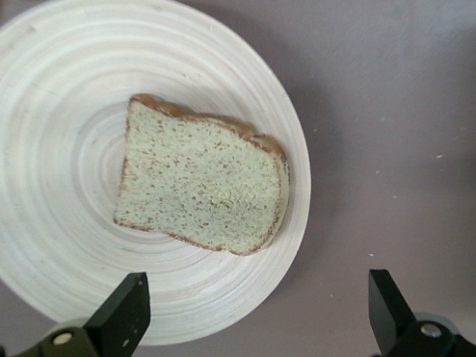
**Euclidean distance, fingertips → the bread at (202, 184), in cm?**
I estimate 15.7 centimeters.

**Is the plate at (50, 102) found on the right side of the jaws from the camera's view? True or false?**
False.

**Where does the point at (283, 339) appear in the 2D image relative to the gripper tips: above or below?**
In the 2D image, the point at (283, 339) is below the gripper tips.

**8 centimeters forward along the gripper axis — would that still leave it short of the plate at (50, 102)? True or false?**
True.

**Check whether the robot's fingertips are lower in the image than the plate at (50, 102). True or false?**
True.

